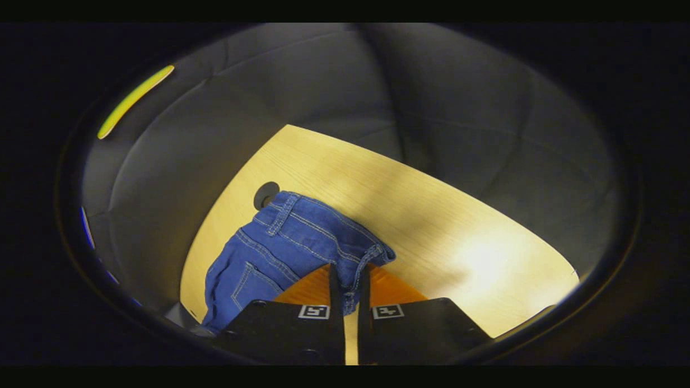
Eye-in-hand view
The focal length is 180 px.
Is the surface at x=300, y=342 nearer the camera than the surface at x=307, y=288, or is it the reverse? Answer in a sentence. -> The surface at x=300, y=342 is closest.
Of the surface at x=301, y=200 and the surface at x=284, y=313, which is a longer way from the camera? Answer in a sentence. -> I'd go with the surface at x=301, y=200.
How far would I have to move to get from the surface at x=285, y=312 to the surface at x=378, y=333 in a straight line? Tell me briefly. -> About 0.044 m apart.
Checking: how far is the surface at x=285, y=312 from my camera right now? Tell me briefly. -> Roughly 0.065 m.
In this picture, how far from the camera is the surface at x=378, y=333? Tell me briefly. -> Around 0.051 m.
